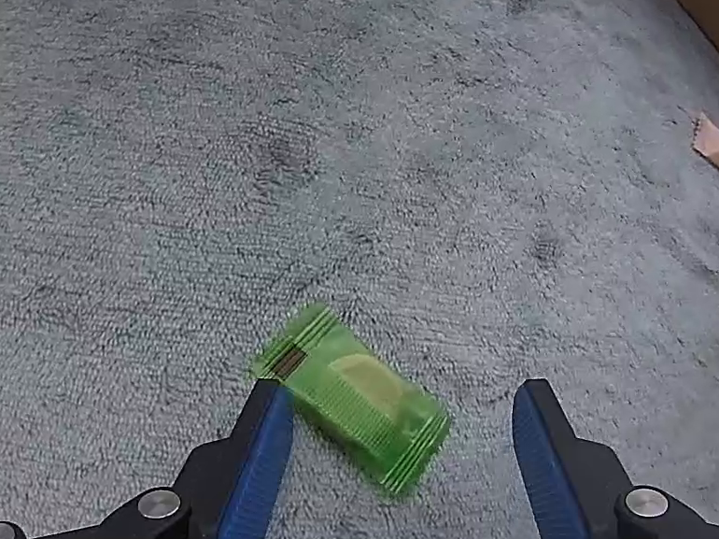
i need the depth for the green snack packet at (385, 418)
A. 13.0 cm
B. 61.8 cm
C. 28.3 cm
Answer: A
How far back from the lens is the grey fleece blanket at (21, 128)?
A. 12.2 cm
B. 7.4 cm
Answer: A
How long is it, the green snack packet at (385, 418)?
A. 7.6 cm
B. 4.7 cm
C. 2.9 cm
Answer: B
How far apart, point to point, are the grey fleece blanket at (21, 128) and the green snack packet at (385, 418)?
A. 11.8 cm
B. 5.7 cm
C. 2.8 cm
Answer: A
